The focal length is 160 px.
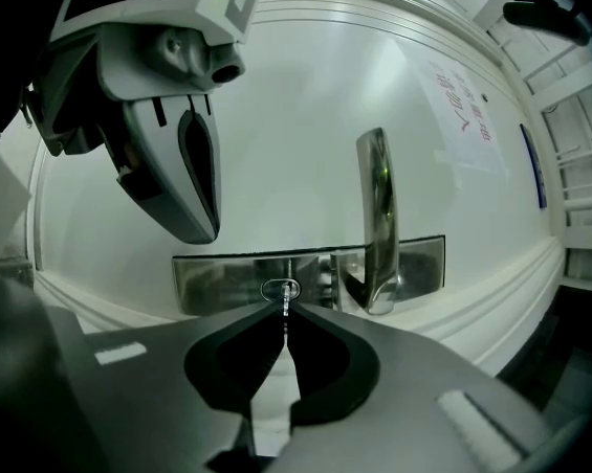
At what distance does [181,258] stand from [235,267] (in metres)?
0.068

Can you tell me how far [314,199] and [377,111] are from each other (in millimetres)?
149

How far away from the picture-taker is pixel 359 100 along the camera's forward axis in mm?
155

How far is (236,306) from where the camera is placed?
150 mm

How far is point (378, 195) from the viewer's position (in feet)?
0.308

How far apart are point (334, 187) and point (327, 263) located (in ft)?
0.258

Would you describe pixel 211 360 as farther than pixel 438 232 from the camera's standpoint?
No

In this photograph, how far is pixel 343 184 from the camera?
15.9 cm

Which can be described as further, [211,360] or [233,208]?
[233,208]

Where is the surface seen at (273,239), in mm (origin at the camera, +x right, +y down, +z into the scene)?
(-22, 3, 160)

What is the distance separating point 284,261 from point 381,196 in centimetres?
10.0

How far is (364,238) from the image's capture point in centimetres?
16.1

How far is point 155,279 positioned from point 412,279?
0.308 m

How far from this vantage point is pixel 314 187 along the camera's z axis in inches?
6.27

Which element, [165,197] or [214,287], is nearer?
[165,197]

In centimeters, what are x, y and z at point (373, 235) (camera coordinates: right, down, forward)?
(5.2, 0.0, 10.0)

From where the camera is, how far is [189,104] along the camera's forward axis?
0.197 feet

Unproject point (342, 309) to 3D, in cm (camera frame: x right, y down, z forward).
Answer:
(4.5, 7.2, 14.7)

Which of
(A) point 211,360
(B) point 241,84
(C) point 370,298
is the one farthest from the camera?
(B) point 241,84

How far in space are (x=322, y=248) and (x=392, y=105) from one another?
217mm

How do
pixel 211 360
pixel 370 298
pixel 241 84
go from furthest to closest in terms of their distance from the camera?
pixel 241 84
pixel 370 298
pixel 211 360

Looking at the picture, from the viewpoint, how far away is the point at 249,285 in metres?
0.149

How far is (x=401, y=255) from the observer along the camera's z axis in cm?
15.8
